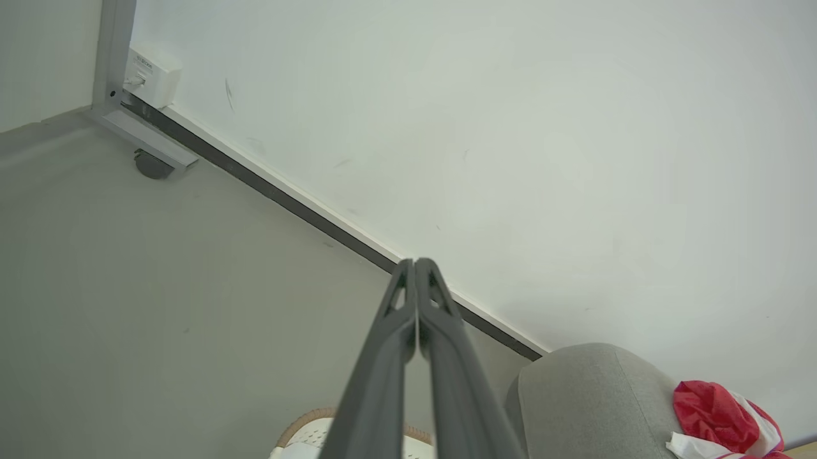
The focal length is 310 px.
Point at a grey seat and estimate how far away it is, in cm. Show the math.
Pixel: (588, 403)
Edge pixels: (506, 401), (671, 401)
Size in pixels = 671 - 506 = 165 px
Actual size ≈ 30.3 cm
Depth = focal length * actual size / size in pixels = 310 * 30.3 / 165 = 56.9 cm
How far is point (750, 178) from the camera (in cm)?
59.8
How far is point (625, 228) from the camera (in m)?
0.700
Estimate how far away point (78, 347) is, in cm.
38.5
